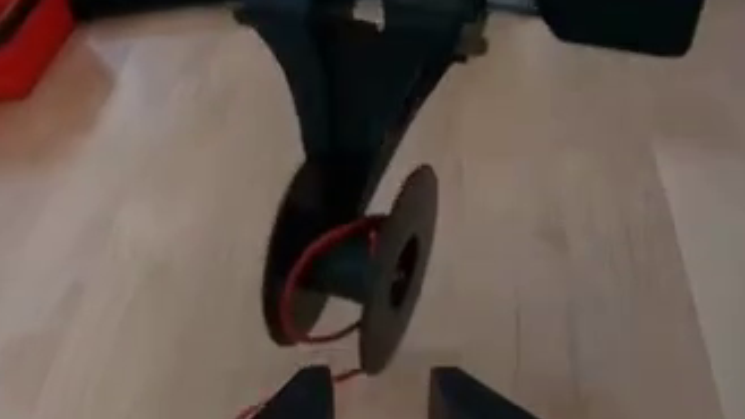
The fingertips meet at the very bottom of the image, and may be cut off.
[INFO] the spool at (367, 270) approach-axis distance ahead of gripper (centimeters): 11.4
